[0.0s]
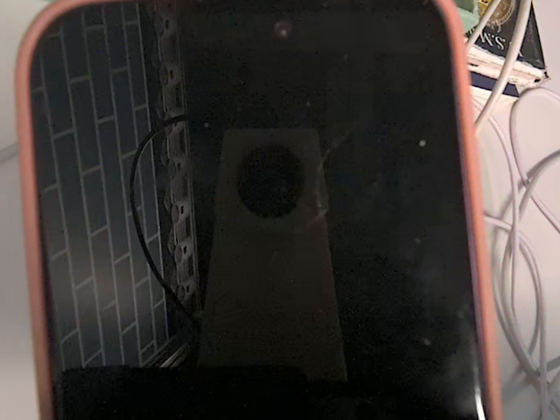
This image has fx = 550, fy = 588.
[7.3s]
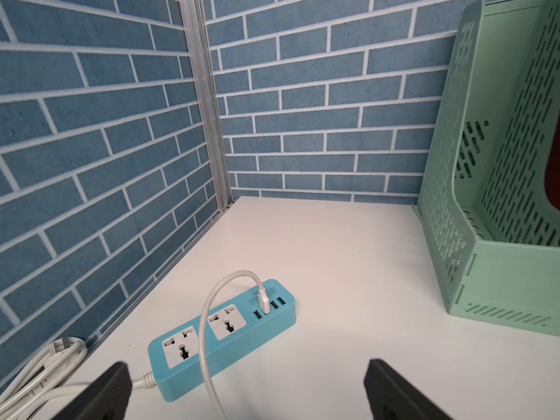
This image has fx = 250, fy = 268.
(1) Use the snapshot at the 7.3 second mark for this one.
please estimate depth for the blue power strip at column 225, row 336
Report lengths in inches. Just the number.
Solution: 9.0
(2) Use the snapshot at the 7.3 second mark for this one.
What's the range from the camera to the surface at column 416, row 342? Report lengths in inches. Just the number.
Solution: 10.1
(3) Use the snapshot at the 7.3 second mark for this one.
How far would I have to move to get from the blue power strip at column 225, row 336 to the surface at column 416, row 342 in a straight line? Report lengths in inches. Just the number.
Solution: 7.5
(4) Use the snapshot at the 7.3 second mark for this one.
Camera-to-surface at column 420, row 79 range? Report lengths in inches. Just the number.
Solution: 18.0
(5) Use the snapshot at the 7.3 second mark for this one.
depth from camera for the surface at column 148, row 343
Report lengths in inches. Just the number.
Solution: 10.2
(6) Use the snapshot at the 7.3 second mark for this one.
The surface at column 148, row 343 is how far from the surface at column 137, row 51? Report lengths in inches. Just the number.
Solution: 16.1
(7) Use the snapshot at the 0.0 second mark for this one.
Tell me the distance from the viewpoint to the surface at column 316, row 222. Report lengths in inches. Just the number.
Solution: 3.4
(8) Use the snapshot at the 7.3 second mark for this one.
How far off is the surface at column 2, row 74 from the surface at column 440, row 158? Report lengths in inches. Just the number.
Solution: 21.7
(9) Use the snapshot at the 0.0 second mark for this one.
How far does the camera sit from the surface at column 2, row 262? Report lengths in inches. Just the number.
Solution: 9.5
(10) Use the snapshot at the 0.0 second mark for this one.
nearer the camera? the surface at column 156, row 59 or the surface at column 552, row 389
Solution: surface at column 156, row 59
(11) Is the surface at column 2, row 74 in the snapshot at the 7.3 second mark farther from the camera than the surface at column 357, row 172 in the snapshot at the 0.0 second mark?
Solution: Yes.
